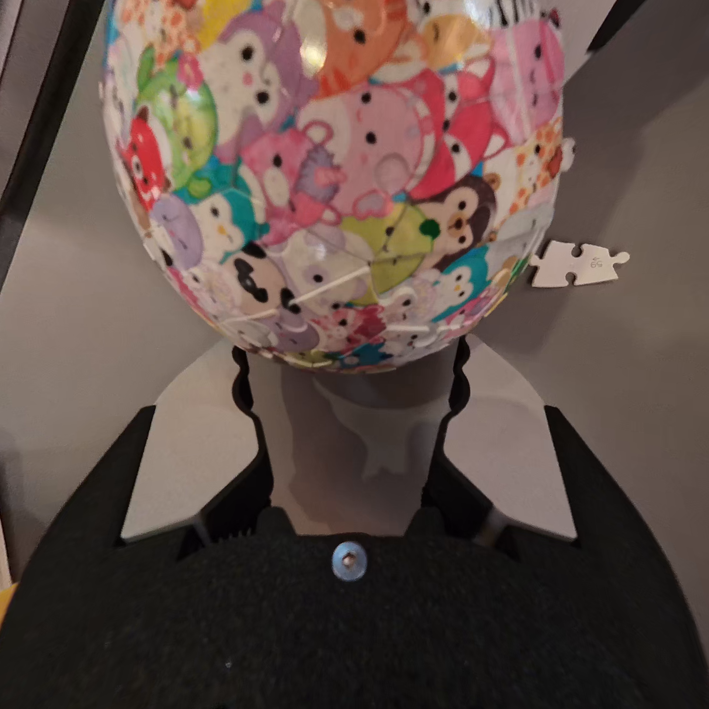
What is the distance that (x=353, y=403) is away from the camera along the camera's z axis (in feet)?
0.59

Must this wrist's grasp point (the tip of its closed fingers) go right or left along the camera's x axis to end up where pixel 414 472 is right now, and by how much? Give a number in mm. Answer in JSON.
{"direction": "right", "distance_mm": 37}

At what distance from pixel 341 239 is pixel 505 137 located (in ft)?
0.10

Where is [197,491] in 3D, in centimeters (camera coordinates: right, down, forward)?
(-3.3, 2.9, 6.3)

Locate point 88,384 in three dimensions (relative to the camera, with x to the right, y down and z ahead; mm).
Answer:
(-183, 20, 205)

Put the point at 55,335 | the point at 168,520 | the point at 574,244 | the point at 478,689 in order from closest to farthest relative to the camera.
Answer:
the point at 478,689 → the point at 168,520 → the point at 574,244 → the point at 55,335

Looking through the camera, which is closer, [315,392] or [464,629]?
[464,629]

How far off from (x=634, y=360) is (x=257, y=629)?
0.20 meters

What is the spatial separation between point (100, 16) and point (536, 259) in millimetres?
298

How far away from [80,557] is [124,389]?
0.18 meters

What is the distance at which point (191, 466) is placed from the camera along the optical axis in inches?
2.69

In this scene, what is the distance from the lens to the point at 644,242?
153mm

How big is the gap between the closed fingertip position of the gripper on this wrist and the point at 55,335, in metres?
0.21

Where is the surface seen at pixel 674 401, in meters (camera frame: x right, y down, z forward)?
(0.169, 0.025, 0.157)

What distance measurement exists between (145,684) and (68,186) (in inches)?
10.70

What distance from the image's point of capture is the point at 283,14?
0.131ft

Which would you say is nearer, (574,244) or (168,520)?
(168,520)

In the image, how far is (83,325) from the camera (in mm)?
202

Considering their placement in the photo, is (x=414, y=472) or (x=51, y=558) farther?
(x=414, y=472)

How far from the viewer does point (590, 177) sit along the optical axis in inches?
6.06

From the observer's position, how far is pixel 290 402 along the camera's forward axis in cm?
18.6

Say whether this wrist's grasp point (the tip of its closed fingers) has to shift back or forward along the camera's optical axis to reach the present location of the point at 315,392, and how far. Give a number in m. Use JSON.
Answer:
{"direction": "forward", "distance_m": 0.041}

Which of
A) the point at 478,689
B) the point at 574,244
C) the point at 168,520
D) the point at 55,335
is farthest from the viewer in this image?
the point at 55,335

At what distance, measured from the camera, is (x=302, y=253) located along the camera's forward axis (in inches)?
2.10

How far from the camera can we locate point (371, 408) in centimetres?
18.0

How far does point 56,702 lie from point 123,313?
210mm

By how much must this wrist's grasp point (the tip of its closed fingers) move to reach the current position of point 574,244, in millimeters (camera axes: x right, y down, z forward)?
(116, -48, 13)
